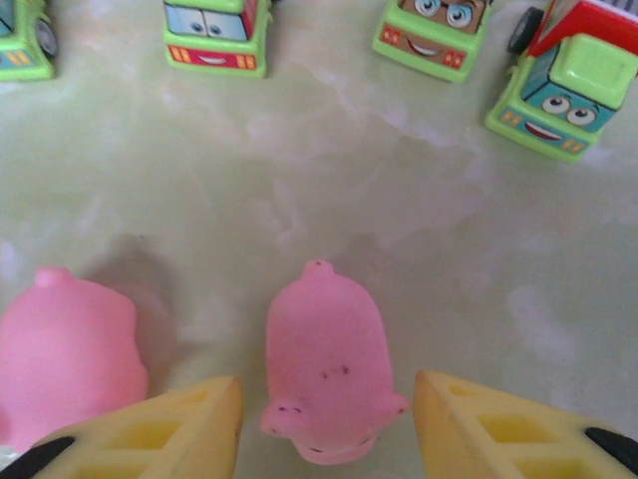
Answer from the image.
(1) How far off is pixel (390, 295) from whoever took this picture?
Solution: approximately 114 mm
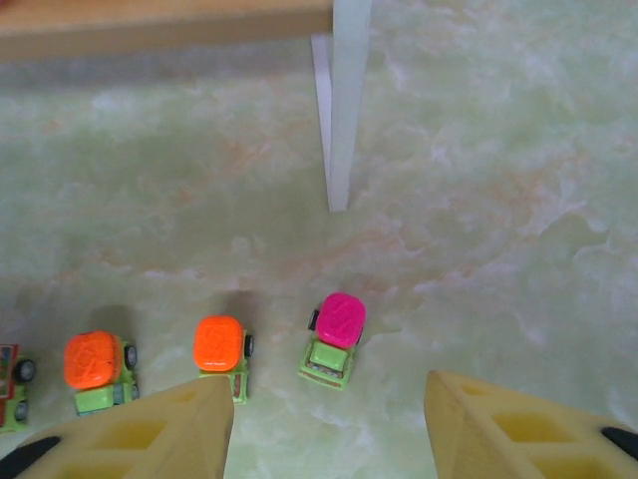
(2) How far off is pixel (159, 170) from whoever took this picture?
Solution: approximately 281 mm
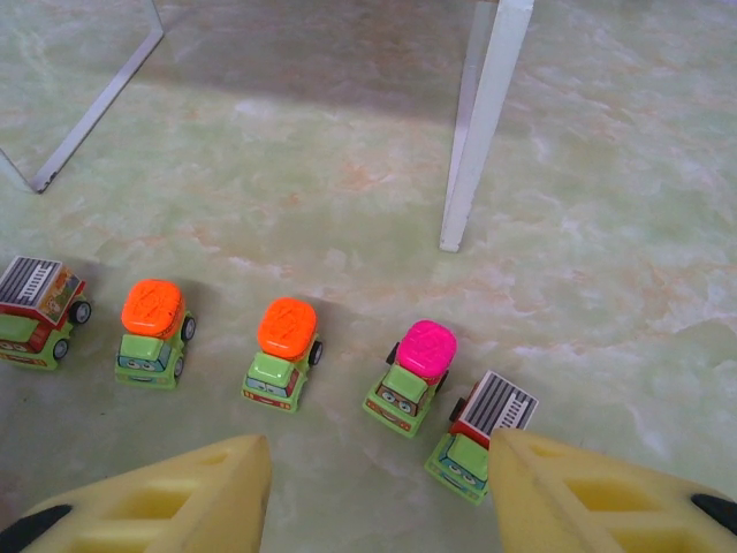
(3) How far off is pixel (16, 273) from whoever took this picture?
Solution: approximately 226 mm
